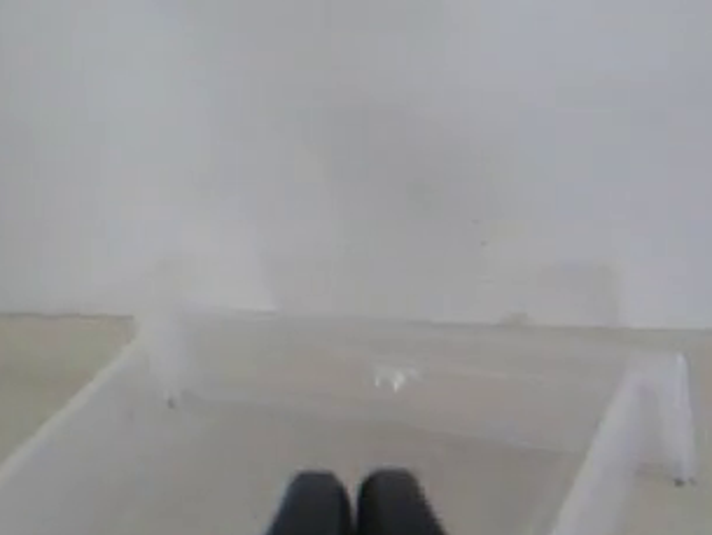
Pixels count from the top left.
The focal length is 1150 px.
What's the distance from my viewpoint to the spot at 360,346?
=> 71.0 centimeters
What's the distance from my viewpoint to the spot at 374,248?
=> 75.9 centimeters
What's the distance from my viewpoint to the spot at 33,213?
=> 85.2 centimeters
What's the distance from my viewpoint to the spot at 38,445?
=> 64.6 centimeters
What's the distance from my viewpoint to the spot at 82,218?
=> 83.7 centimeters
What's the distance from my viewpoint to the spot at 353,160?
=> 72.5 centimeters
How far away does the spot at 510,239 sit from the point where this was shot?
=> 71.7 centimeters
